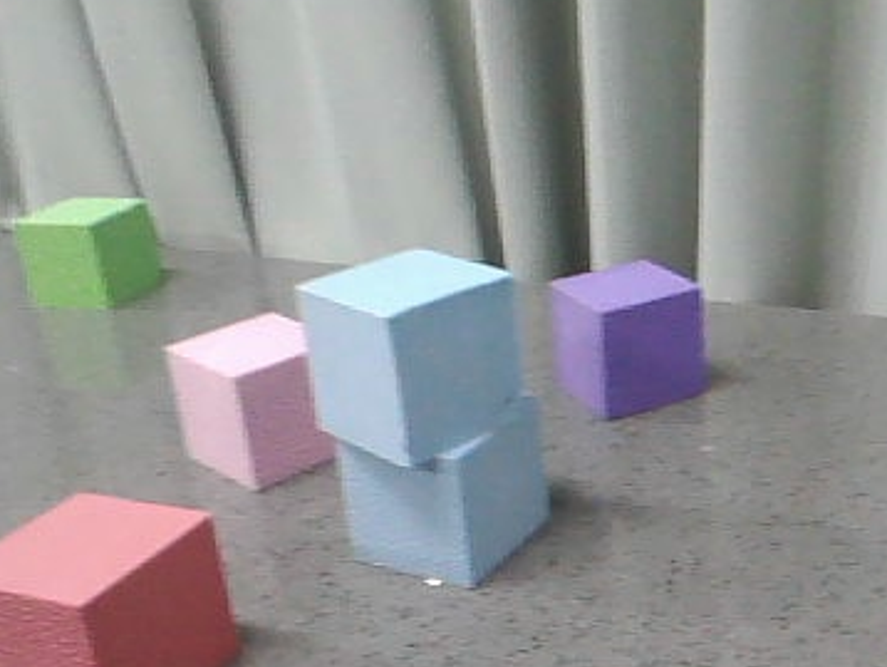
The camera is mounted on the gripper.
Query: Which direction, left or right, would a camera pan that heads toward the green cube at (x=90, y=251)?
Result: left
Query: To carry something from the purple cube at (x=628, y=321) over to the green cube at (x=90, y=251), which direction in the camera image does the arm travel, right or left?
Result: left
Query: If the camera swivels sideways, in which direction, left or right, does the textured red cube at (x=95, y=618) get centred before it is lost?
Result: left
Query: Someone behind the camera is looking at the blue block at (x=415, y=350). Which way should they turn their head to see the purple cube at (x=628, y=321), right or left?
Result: right
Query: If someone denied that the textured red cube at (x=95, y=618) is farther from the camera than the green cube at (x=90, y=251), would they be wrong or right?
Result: right
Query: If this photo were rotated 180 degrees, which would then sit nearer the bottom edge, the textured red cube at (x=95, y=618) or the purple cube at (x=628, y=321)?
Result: the purple cube
